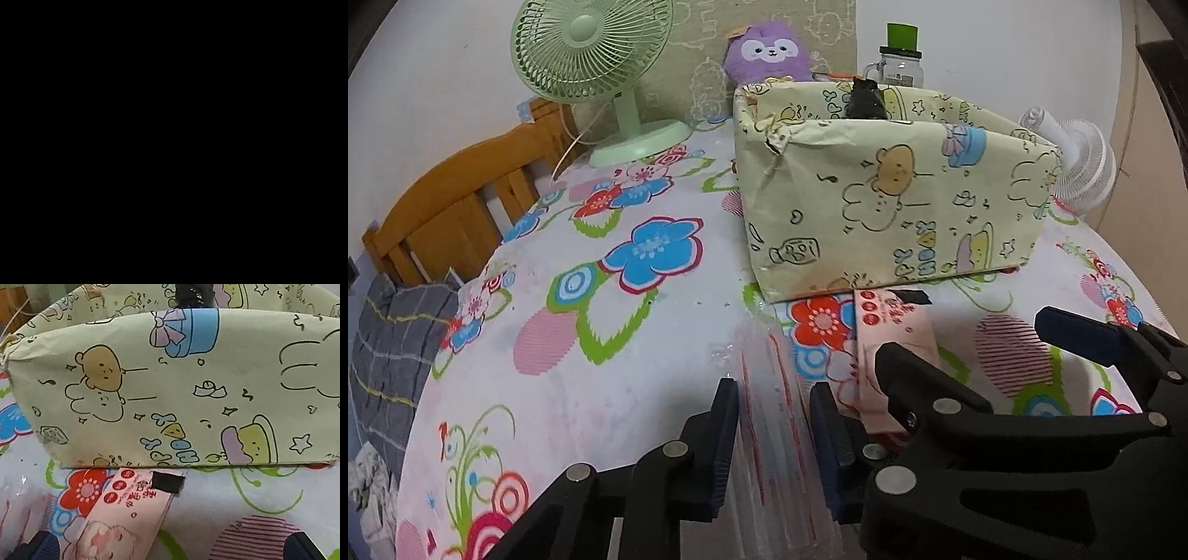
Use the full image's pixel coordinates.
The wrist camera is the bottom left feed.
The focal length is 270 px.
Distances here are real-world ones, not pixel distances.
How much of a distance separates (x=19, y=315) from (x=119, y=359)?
60.6cm

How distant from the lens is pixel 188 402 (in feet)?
0.42

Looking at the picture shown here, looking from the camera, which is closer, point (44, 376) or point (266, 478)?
point (44, 376)

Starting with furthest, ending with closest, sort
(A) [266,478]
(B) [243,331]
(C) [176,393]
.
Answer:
(A) [266,478] > (C) [176,393] > (B) [243,331]

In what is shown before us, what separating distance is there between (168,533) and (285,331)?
0.12m

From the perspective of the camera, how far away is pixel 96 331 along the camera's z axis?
0.351 ft

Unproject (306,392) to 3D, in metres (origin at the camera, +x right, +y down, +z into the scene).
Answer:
(0.066, -0.016, 0.120)

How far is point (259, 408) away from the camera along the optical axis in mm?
129

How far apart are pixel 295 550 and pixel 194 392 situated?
0.270 feet

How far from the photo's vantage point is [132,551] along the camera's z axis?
11.8cm

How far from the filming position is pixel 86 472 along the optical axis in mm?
175

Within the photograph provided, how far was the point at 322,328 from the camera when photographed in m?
0.10

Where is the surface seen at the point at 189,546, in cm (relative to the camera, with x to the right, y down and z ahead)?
(1.0, 6.4, 12.9)

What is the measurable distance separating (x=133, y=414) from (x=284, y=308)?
7.05 inches

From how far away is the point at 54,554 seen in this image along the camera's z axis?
0.10 m

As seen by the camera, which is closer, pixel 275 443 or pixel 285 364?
pixel 285 364

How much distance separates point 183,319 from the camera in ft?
0.34
